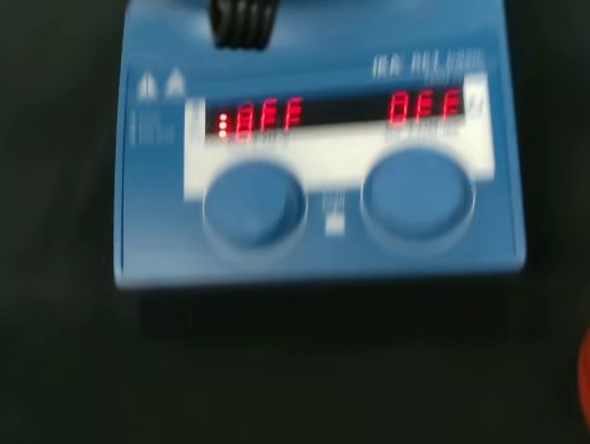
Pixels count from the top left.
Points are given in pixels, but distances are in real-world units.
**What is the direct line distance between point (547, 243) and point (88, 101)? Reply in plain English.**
Best guess: 22.7cm.

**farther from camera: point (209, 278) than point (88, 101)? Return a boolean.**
false

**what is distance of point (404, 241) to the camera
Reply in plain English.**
Approximately 27.9cm.

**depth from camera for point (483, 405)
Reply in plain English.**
Approximately 27.9cm.

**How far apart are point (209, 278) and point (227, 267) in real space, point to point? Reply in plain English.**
0.8cm

